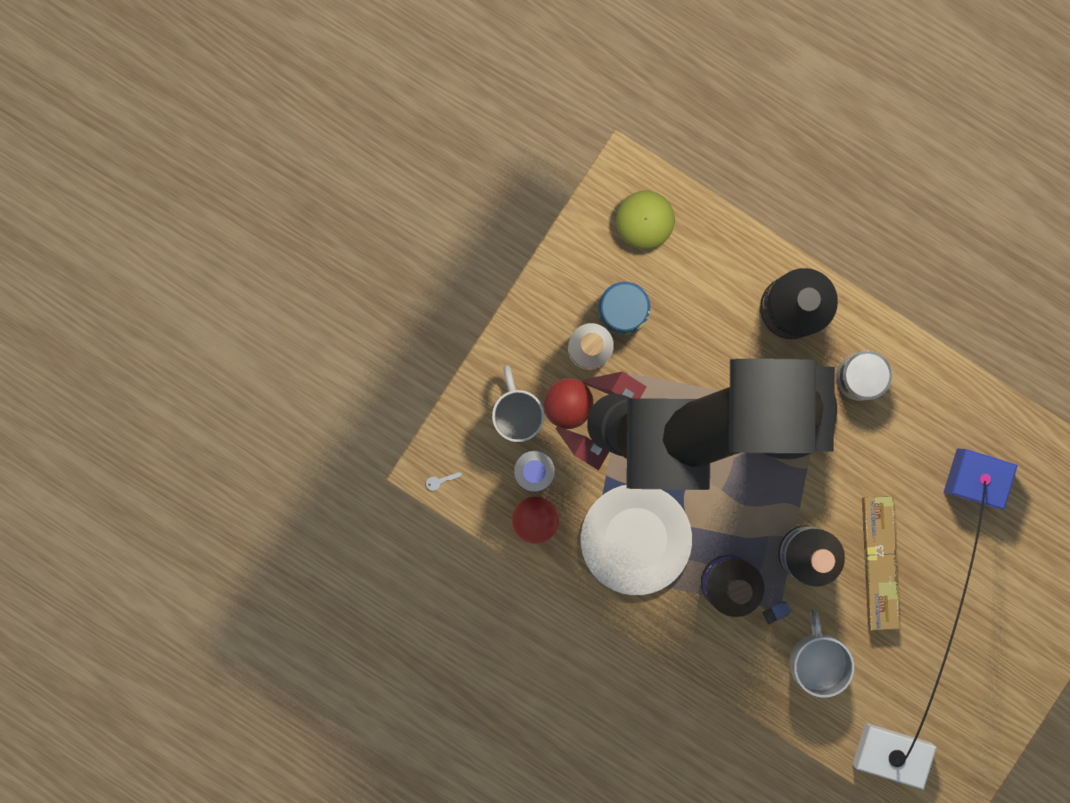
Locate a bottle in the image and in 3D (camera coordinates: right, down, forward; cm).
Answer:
(732, 585), at (25.6, 23.8, 463.3)

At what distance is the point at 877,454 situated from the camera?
194.33 inches

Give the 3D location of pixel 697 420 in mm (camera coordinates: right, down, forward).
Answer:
(199, 23, 4381)

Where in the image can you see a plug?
(777, 612)

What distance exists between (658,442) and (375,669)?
4.125ft

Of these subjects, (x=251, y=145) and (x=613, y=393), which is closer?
(x=613, y=393)

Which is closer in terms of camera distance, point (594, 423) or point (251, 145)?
point (594, 423)

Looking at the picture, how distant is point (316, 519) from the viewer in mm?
5567

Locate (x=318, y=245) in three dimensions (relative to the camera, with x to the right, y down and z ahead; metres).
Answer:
(-0.336, -0.242, 5.570)

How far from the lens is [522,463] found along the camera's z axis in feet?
15.746

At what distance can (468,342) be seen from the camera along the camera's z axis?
5.569m

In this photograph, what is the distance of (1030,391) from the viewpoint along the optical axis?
18.270ft

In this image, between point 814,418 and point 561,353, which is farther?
point 561,353

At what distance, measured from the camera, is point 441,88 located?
18.282 ft

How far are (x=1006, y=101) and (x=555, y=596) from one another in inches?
41.01

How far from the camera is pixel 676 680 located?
556.5 centimetres

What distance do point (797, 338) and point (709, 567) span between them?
34.0cm

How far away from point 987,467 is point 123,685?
1492mm

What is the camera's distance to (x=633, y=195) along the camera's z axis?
16.026 feet
